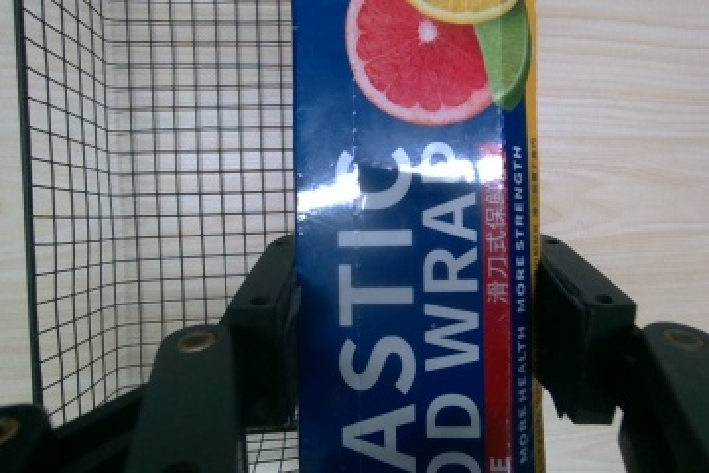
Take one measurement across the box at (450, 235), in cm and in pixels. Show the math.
Physical size ≈ 4.2 cm
Edges: (299, 237), (537, 234)
Apparent size = √((537 − 299)² + (237 − 234)²) = 238 px
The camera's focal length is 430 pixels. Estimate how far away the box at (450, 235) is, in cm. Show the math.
Depth = focal length × physical size ÷ apparent size = 430 × 4.2 ÷ 238 = 7.6 cm
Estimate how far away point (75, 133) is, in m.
0.250
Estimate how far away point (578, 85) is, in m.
0.286
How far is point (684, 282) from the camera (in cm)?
30.1
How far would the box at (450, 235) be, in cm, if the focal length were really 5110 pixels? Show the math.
Depth = focal length × physical size ÷ apparent size = 5110 × 4.2 ÷ 238 = 90.2 cm
